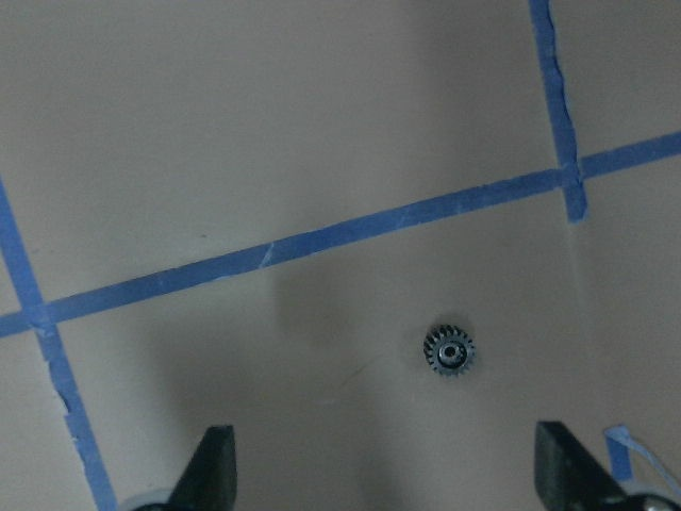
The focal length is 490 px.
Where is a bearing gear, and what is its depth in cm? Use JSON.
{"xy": [448, 345], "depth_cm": 22.4}
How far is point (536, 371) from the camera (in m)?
0.23
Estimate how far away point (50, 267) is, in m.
0.22
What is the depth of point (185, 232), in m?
0.22
